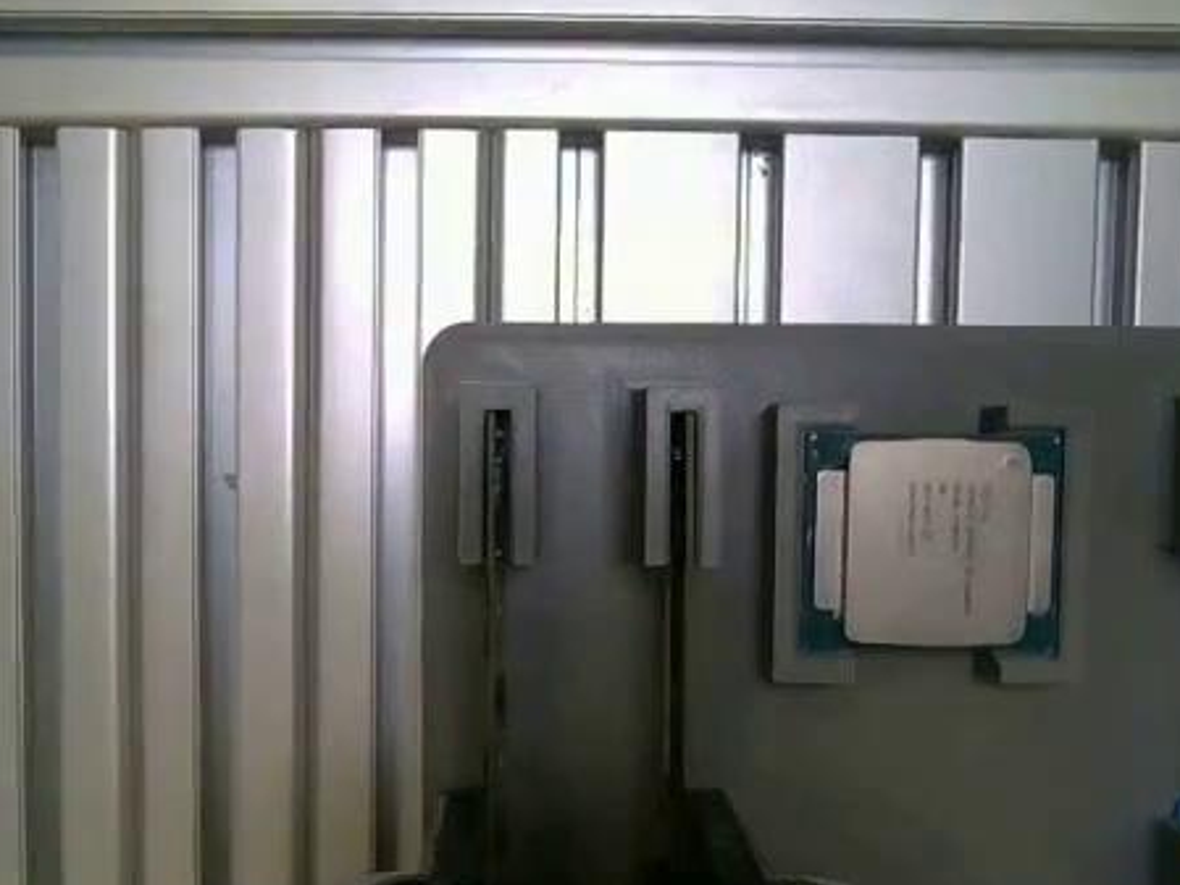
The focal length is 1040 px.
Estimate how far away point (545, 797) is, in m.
0.225
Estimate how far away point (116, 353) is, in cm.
23.2
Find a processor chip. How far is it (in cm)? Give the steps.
Location: (936, 531)
Opposite edges: (934, 647), (942, 440)
Size in the image = √((942 - 934)² + (647 - 440)²) = 207 px
Actual size ≈ 4.2 cm
Distance from the camera = focal length × actual size / size in the image = 1040 × 4.2 / 207 = 21.1 cm
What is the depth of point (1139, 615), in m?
0.222
